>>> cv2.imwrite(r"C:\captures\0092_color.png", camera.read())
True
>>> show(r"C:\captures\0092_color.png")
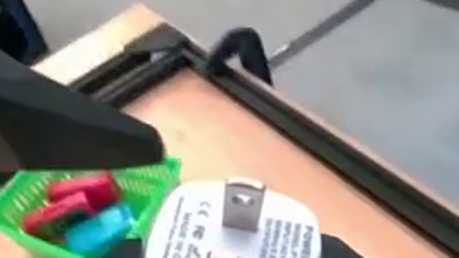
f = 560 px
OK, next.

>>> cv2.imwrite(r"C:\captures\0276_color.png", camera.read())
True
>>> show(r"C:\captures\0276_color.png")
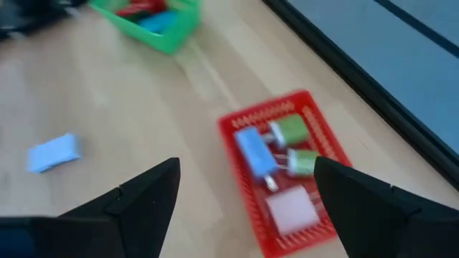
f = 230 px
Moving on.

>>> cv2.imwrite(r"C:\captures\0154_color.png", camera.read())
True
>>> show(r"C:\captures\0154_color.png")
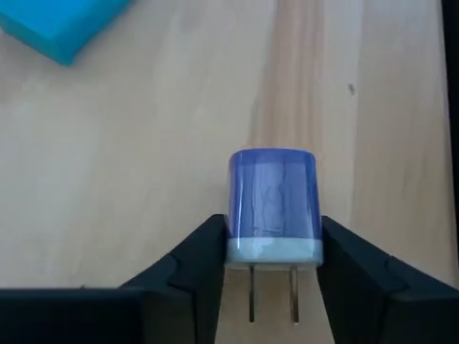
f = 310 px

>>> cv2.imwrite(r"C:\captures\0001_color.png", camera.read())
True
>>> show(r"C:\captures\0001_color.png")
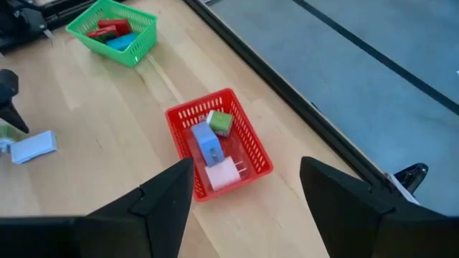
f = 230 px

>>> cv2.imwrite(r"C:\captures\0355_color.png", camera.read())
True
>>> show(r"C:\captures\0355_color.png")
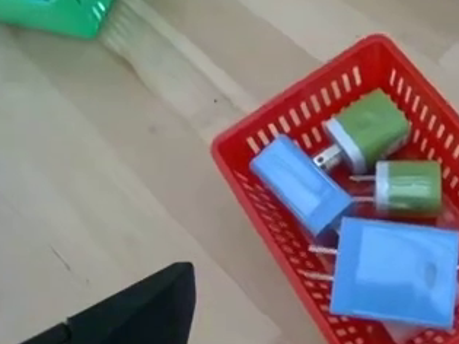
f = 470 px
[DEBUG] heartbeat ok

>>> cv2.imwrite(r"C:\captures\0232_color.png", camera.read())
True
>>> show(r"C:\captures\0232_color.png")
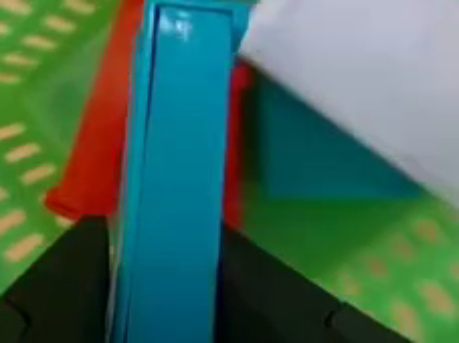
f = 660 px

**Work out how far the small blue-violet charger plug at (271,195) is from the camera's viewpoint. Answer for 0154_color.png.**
0.3 feet, roughly.

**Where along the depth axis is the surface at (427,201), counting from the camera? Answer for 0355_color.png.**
Roughly 0.8 feet from the viewpoint.

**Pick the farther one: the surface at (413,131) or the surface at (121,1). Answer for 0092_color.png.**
The surface at (121,1), it's more distant.

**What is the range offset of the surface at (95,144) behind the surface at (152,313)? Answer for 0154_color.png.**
The surface at (95,144) is farther by 0.3 feet.

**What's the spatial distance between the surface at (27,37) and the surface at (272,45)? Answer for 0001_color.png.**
Estimated: 4.7 feet.

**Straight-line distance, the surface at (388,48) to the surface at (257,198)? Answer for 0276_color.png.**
They're about 4.9 feet apart.

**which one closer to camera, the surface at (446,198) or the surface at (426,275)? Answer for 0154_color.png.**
It looks like the surface at (426,275) is nearer.

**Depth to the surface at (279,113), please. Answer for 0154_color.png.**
0.5 feet, roughly.

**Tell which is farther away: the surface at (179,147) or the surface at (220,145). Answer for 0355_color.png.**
Looks like the surface at (179,147).

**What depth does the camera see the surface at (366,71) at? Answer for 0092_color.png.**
6.2 feet or so.

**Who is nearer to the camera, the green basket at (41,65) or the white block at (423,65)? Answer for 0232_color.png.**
The white block, it seems.

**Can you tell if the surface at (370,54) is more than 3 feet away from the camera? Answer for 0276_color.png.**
yes

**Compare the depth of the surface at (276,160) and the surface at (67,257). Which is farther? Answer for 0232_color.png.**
I think the surface at (276,160).

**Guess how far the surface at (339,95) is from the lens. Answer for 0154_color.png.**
It's roughly 0.5 feet from the lens.

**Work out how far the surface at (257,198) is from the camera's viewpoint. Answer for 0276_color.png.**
I'd estimate 0.9 feet.

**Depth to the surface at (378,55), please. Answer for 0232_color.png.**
Roughly 0.5 feet from the viewpoint.

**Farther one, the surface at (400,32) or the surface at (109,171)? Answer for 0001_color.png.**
The more distant is the surface at (400,32).

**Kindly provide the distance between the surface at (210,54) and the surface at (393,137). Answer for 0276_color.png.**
The distance is about 0.9 feet.

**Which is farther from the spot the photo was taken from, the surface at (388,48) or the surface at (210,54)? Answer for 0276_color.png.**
The surface at (388,48) is further.

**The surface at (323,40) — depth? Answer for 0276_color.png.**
It's roughly 1.2 feet from the lens.

